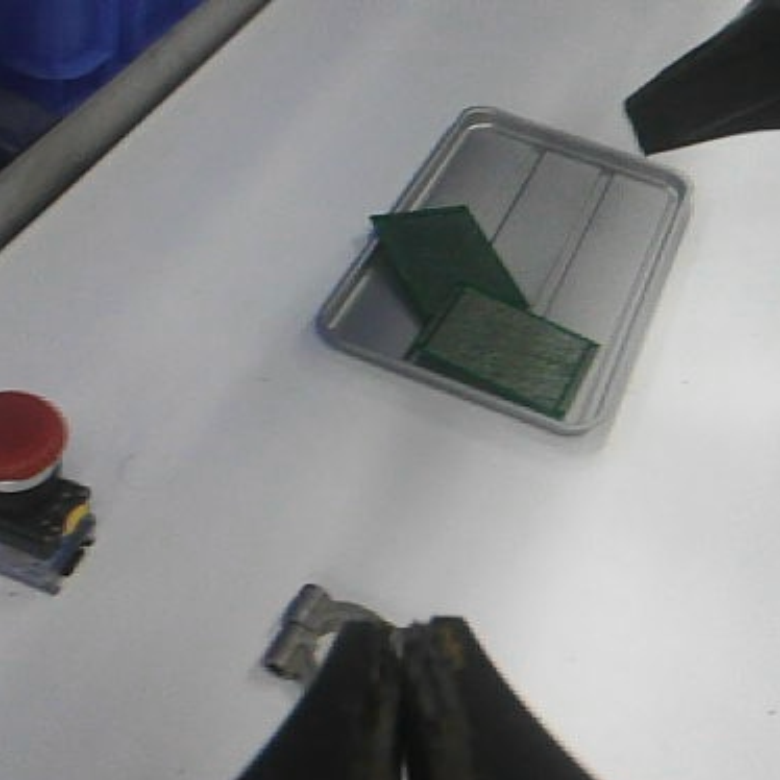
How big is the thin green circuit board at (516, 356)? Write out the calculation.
True size ≈ 7.8 cm
Edge pixels: (435, 321), (578, 383)
Apparent size = √((578 − 435)² + (383 − 321)²) = 156 px
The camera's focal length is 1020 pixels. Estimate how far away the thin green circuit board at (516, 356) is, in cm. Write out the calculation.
Depth = focal length × true size ÷ apparent size = 1020 × 7.8 ÷ 156 = 51.0 cm
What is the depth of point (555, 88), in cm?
67.9
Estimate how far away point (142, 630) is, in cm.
39.1
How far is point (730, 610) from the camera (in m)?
0.43
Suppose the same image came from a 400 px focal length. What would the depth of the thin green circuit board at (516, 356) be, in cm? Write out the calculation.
Depth = focal length × true size ÷ apparent size = 400 × 7.8 ÷ 156 = 20.0 cm
